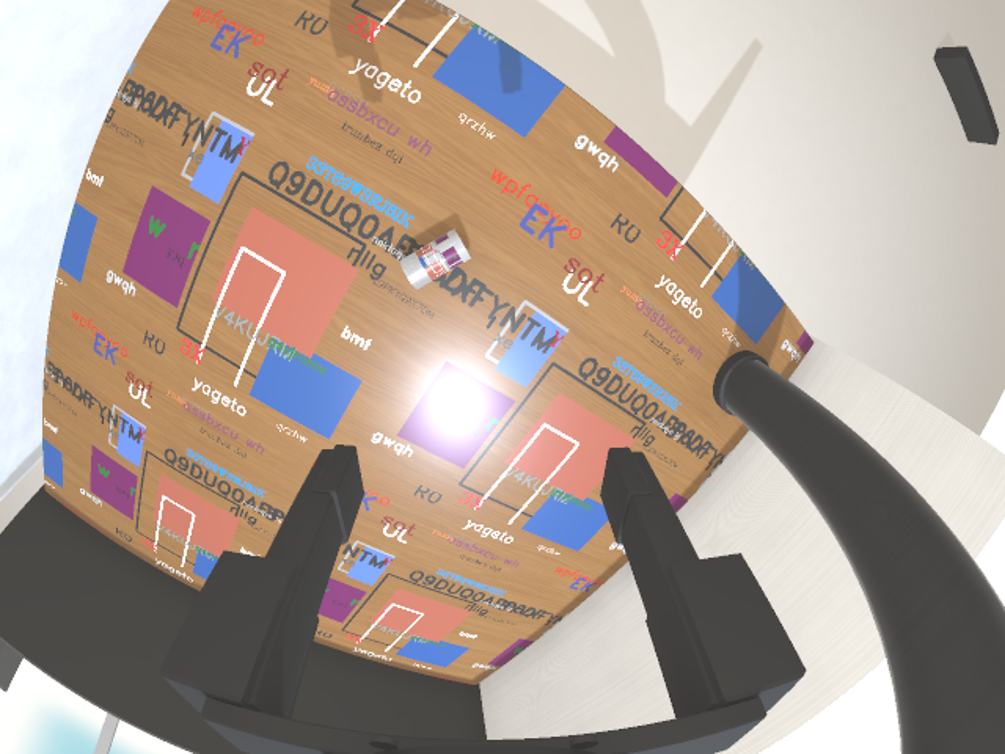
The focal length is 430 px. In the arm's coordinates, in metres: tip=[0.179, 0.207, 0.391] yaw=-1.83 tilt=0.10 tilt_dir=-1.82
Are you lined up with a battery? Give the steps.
Battery: at (435, 259)
Where the gripper would land: (453, 294)
Gap right in the image ≈ -0.017 m
Gap up in the image ≈ 0.041 m
Image right, in the arm's axes = (cos(yaw), sin(yaw)) = (cos(-1.83), sin(-1.83)) = (-0.256, -0.967)
Image up, in the arm's axes = (-sin(yaw), cos(yaw)) = (0.967, -0.256)
Move = gap right · image right + gap up · image up = -0.017 · (-0.256, -0.967) + 0.041 · (0.967, -0.256) = (0.044, 0.006) m
Target = tip + move = (0.179, 0.207) + (0.044, 0.006) = (0.223, 0.213) m
Length of the move = √(0.044² + 0.006²) = 0.044 m
Lined up (within 0.02 m)? 0.044 ≥ 0.02, so no
